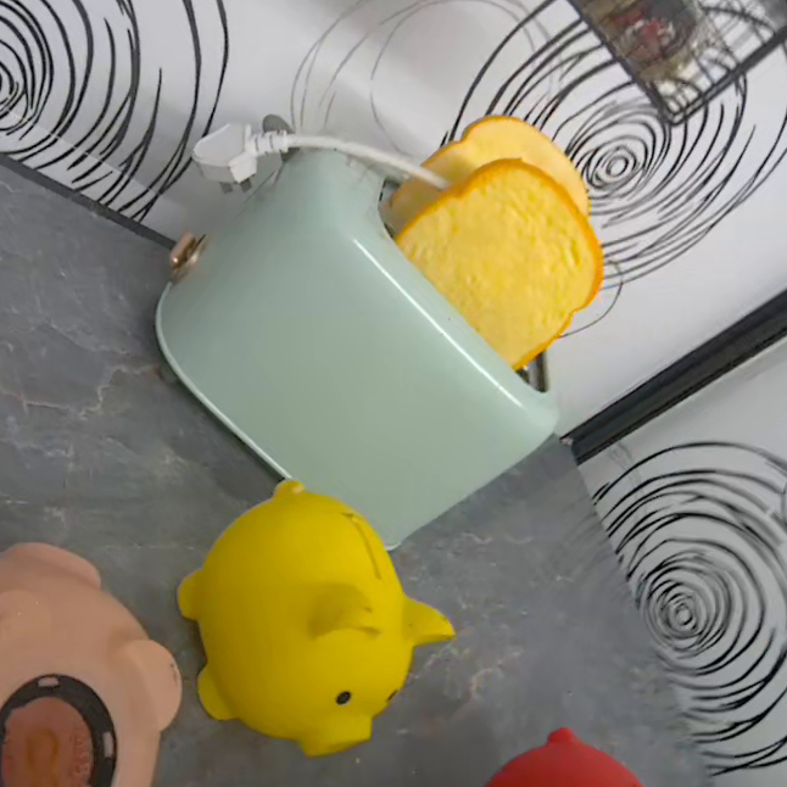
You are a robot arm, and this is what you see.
Operator: In the real world, how wide is the yellow piggy bank near 299,607 in cm?
Robot: I'd estimate 10.9 cm.
Operator: What's the camera depth reading for the pale pink piggy bank near 14,698 in cm?
Robot: It's about 24.9 cm away.
Operator: Where along the depth axis is the yellow piggy bank near 299,607, counting from the camera in cm?
Robot: That's 37.4 cm.
